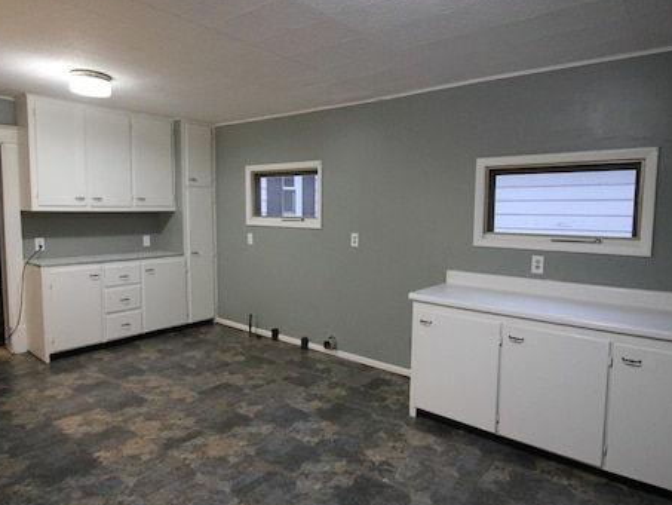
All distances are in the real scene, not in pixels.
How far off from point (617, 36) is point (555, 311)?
4.99 feet

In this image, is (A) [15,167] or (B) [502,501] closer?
(B) [502,501]

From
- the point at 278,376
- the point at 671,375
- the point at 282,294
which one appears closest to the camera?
the point at 671,375

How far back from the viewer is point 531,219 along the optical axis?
3150 mm

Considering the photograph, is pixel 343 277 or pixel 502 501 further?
pixel 343 277

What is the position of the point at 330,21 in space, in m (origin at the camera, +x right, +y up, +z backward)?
(-0.03, 1.16, -2.23)

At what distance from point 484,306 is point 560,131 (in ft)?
4.19

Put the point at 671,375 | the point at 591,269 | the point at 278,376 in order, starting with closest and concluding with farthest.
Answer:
the point at 671,375, the point at 591,269, the point at 278,376

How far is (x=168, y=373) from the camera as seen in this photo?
12.5 feet

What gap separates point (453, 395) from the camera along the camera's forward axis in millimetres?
2875

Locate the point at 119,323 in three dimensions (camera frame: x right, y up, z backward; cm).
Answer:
(-220, -72, -450)

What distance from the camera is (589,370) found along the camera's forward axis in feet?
7.72

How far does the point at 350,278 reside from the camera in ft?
13.6

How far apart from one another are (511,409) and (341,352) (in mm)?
1894

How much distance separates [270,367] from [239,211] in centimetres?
193

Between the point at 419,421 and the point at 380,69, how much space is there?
2.41 metres

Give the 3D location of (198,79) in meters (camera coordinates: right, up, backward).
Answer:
(-1.03, 1.28, -3.29)

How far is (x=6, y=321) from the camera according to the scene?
14.1ft

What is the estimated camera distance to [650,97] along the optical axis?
2.58 metres

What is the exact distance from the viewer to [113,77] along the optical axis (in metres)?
3.27

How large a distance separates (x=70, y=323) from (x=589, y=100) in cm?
458

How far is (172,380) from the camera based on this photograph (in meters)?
3.66

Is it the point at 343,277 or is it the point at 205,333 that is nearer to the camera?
the point at 343,277
